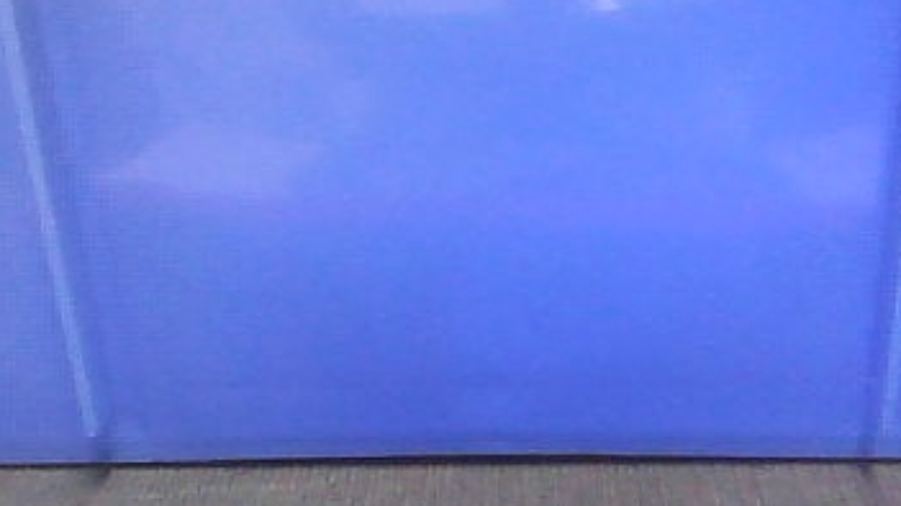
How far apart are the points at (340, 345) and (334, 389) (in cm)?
1.4
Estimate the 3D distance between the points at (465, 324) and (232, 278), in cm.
5.6
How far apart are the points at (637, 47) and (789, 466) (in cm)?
11.7
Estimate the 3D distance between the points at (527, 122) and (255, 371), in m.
0.094
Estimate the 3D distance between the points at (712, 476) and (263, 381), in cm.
11.4
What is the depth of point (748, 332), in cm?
30.1
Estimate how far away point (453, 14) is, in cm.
26.9
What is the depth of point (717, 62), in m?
0.273
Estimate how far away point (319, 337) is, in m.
0.304
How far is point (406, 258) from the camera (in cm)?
29.4
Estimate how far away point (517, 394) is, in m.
0.312
